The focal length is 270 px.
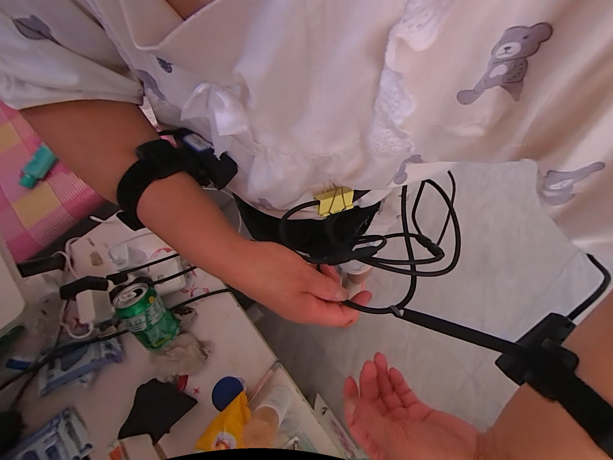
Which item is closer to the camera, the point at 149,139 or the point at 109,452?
the point at 149,139

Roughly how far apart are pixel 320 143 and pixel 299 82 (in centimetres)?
4.5

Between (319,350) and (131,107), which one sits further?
(319,350)

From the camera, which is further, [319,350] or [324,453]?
[319,350]

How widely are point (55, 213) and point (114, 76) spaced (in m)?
0.74

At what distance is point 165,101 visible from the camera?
0.732 ft

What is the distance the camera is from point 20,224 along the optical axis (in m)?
0.66

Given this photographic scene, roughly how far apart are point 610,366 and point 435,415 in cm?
14.3

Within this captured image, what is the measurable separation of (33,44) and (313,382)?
120.7 centimetres

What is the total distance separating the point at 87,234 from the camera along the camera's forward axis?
585 mm

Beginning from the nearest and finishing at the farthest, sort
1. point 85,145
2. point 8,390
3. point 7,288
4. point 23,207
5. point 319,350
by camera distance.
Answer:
point 85,145 → point 7,288 → point 8,390 → point 23,207 → point 319,350

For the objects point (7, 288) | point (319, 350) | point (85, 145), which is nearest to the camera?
point (85, 145)

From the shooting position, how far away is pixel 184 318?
1.697 ft

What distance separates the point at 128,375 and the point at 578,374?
626 mm

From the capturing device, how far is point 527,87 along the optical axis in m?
0.13

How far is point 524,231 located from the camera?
136.0cm

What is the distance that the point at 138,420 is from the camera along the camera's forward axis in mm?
465

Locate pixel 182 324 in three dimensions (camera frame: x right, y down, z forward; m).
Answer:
(-0.238, 0.181, 0.513)

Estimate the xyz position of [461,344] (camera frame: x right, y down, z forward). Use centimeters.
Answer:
(64.6, 47.8, 111.6)

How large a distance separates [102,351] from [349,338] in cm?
91.8

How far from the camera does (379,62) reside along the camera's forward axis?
13.8 cm

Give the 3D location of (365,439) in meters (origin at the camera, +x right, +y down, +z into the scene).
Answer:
(0.053, 0.190, 0.242)

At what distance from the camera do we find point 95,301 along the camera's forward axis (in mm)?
476
